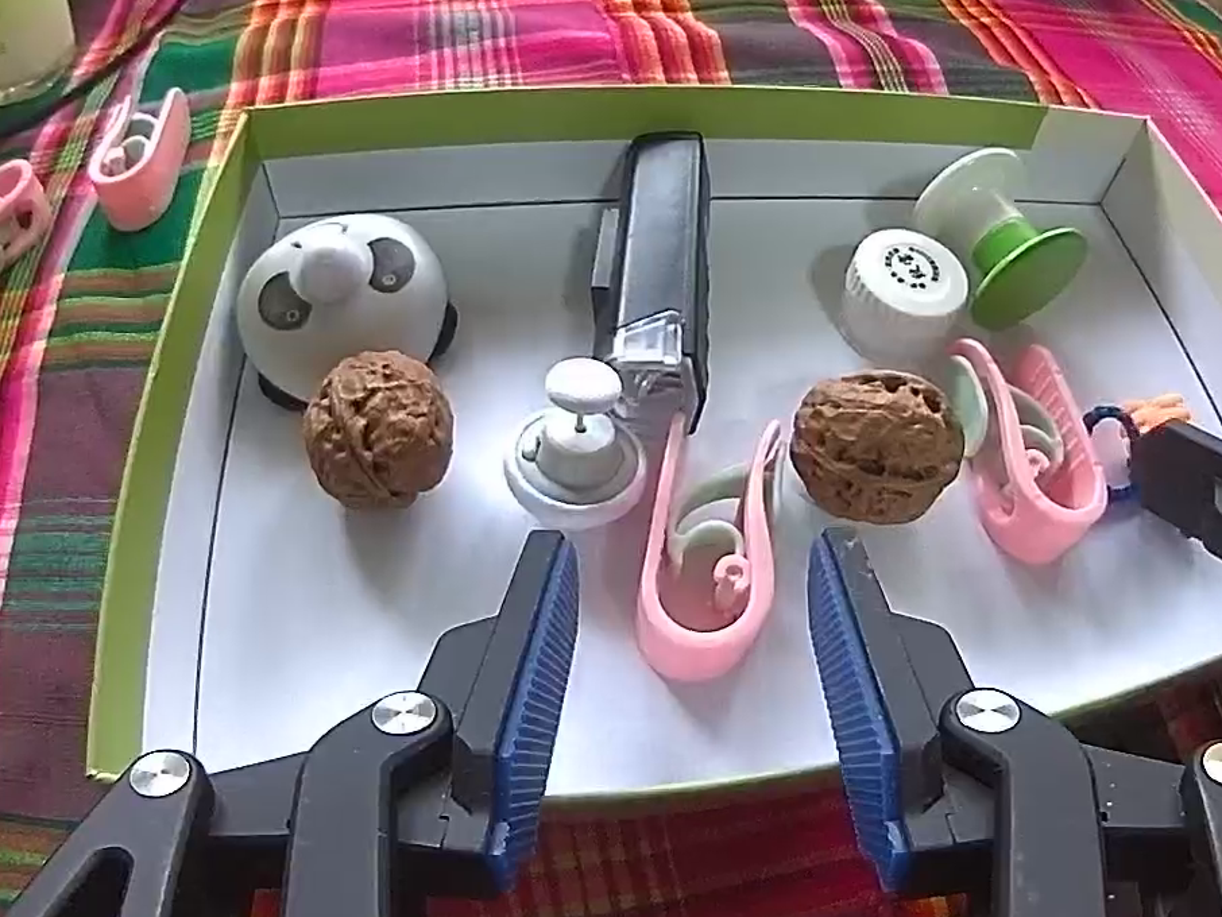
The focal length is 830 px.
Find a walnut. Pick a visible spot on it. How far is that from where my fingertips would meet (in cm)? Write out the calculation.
Where the fingertips would meet: pixel (689, 558), depth ≈ 13.1 cm
Walnut: pixel (877, 445), depth ≈ 14.4 cm
Ahead = object depth - fingertip depth = 14.4 - 13.1 = 1.3 cm
Right of the fingertips ≈ 3.3 cm
Down from the fingertips ≈ -1.6 cm
Straight-line distance = √(ahead² + right² + down²) = √(1.3² + 3.3² + (-1.6)²) = 3.9 cm
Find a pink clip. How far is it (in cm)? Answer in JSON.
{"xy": [711, 600], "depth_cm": 13.7}
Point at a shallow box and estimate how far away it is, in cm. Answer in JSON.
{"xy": [192, 294], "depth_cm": 13.9}
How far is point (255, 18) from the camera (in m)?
0.256
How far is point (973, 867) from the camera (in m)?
0.064
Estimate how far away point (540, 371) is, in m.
0.173
